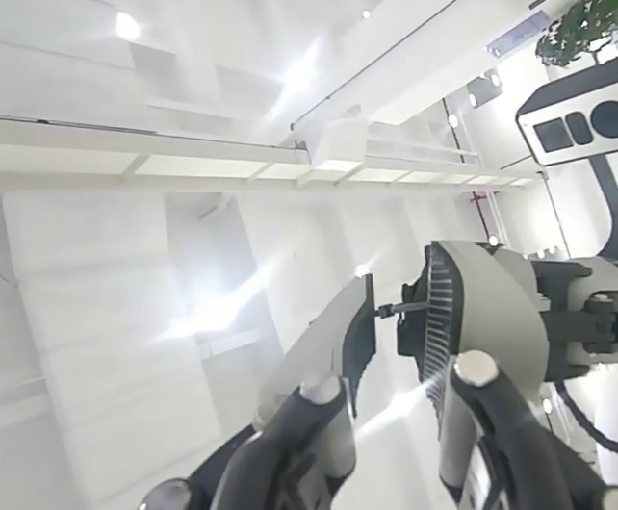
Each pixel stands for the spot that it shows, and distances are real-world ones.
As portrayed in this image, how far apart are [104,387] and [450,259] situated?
4.969m

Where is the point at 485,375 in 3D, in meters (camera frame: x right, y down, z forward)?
(0.036, 0.024, 0.080)

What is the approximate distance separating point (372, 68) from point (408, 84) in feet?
1.989

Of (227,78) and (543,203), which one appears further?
(543,203)

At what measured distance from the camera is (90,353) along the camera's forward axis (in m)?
4.541

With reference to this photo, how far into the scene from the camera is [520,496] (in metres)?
0.061

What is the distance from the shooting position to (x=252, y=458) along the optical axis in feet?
0.251

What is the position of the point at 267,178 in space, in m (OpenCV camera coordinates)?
(-0.476, -0.993, 5.914)

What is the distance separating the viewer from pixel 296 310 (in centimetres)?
576.9

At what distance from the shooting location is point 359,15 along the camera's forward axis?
6.548m

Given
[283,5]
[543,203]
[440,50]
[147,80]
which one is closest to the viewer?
[147,80]

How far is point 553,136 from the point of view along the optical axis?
18.9 centimetres

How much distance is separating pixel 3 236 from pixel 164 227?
1.279 meters

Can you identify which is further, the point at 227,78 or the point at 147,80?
the point at 227,78

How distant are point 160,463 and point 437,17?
591.6cm

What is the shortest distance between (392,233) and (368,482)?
359.6 centimetres

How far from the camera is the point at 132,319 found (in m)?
4.757

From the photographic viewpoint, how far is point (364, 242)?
21.242ft

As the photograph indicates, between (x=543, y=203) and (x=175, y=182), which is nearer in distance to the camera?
(x=175, y=182)

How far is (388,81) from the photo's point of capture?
579.2 cm

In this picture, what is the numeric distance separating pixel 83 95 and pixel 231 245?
2060 millimetres

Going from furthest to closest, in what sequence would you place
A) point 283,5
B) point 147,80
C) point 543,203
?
1. point 543,203
2. point 283,5
3. point 147,80

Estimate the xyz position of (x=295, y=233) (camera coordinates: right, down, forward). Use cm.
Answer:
(-11.7, -28.0, 599.9)
